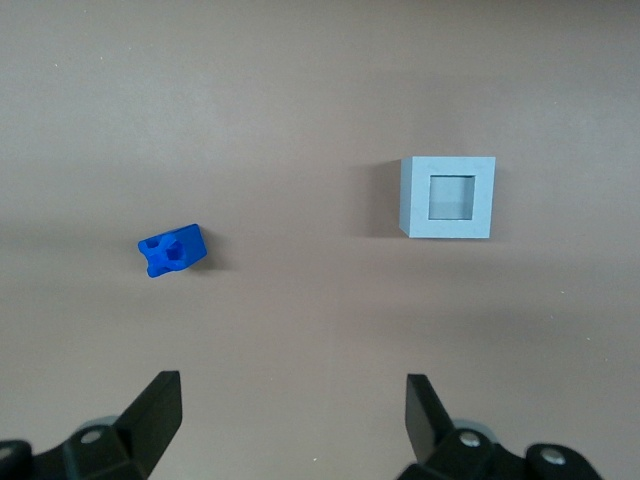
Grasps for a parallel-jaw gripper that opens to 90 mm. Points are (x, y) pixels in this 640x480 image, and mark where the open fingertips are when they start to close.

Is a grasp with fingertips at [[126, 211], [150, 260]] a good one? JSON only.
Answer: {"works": false, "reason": "finger_hits_object"}

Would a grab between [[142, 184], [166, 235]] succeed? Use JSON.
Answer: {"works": false, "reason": "finger_hits_object"}

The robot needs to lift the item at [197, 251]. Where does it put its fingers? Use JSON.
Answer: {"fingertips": [[154, 227], [180, 275]]}

